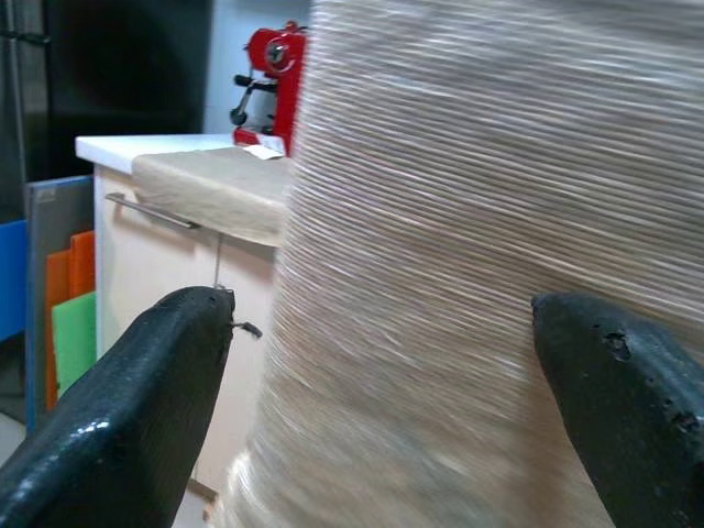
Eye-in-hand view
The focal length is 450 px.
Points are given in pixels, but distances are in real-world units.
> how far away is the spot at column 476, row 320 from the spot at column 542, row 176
3.6 cm.
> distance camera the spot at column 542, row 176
9.0 cm.
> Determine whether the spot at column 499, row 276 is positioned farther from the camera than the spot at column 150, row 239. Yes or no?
No.
